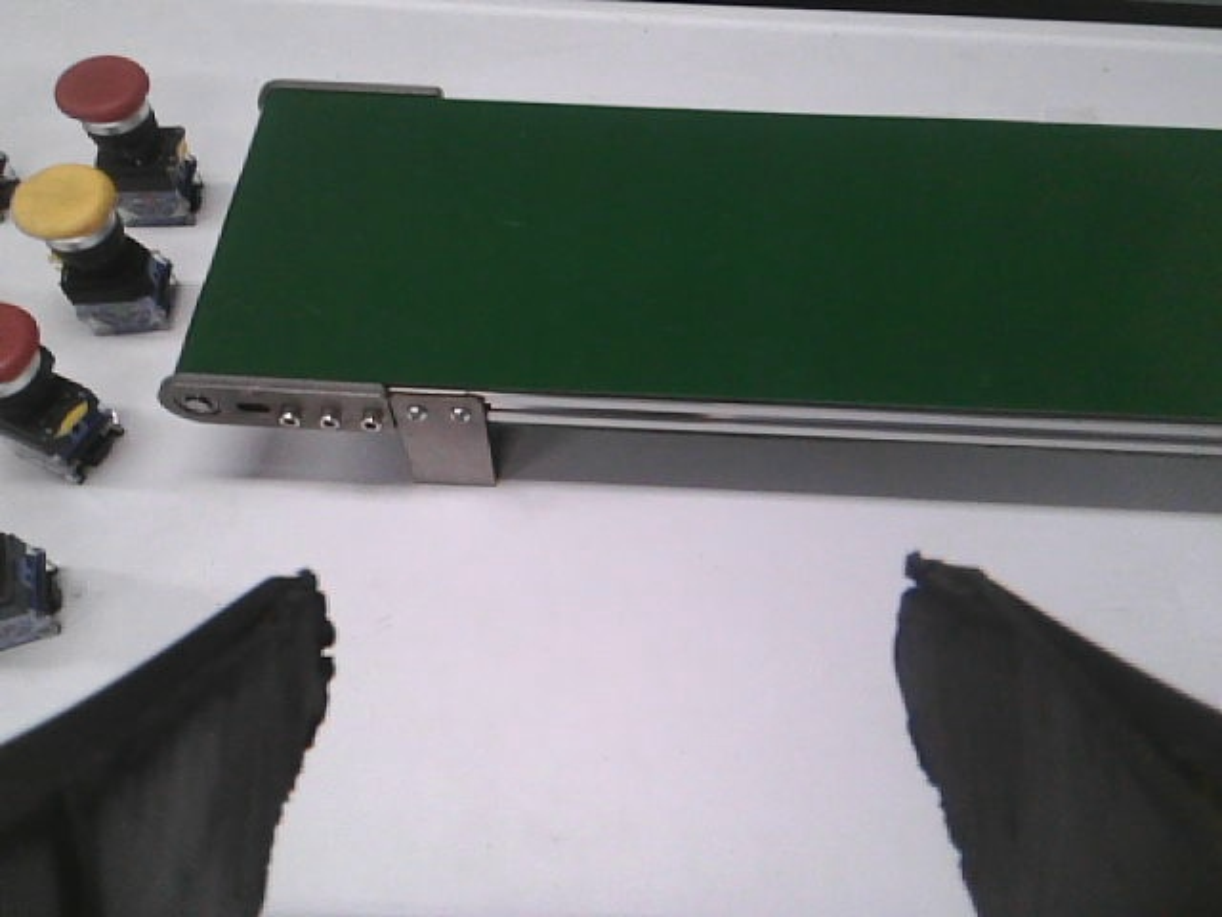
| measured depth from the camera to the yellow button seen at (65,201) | 36.7 cm. |
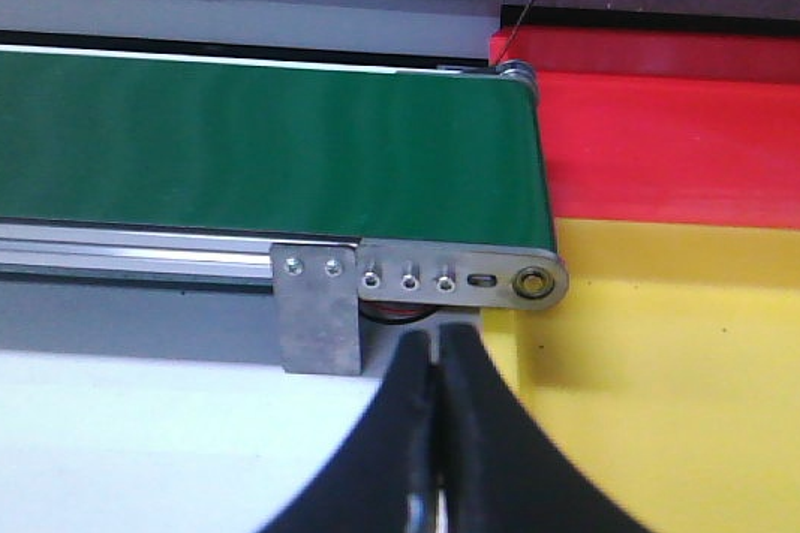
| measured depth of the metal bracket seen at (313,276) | 29.1 cm. |
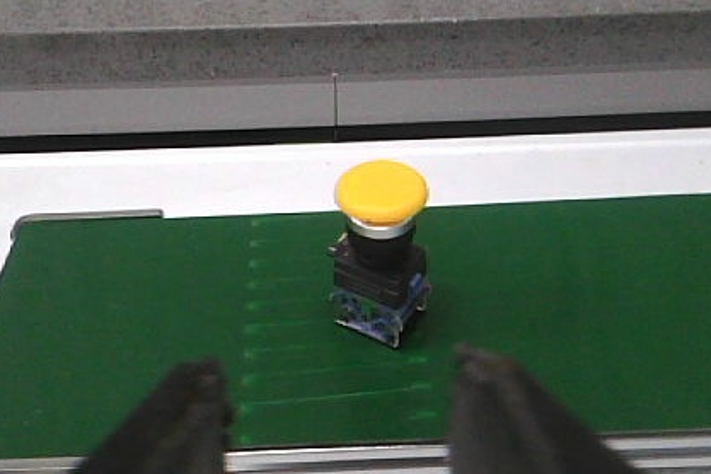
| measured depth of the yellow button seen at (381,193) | 33.5 cm. |
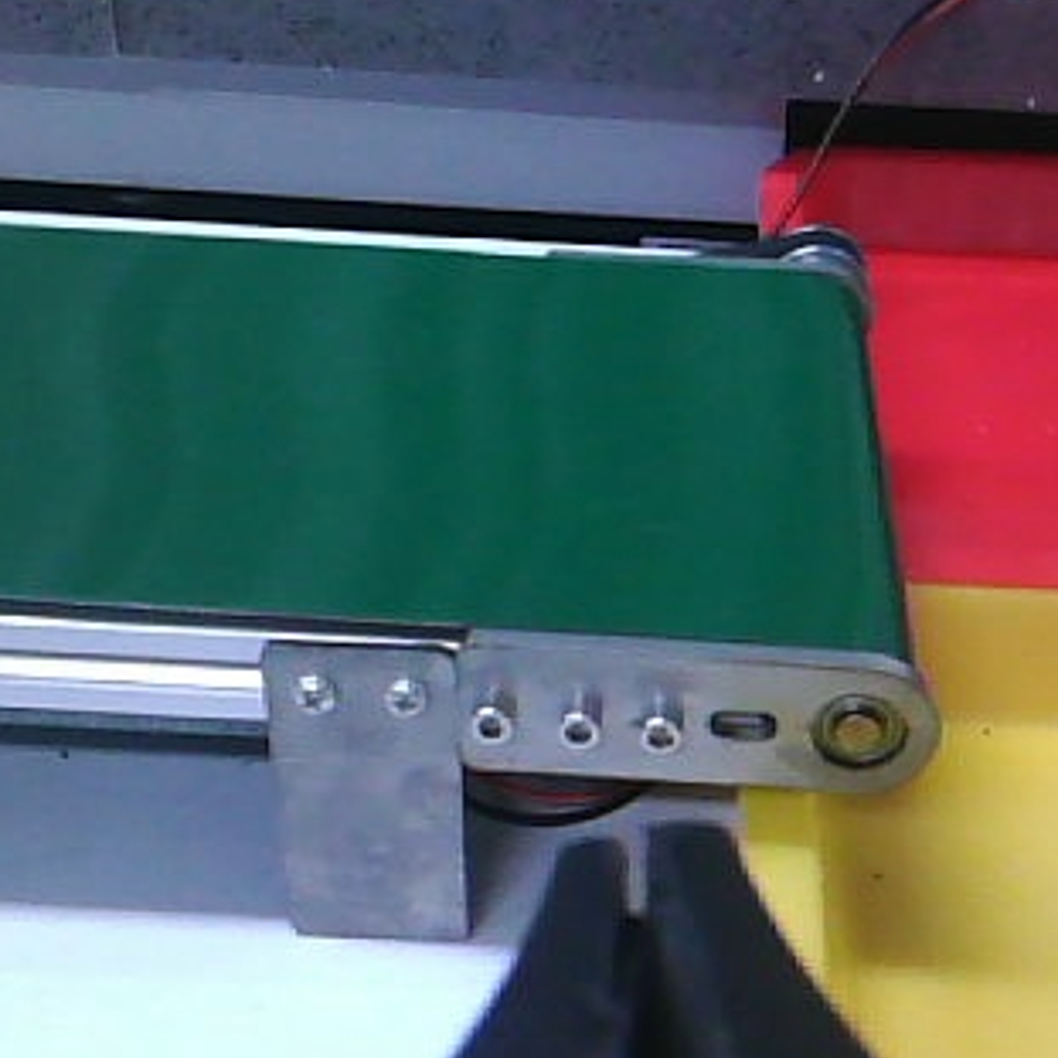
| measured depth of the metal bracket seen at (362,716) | 29.2 cm. |
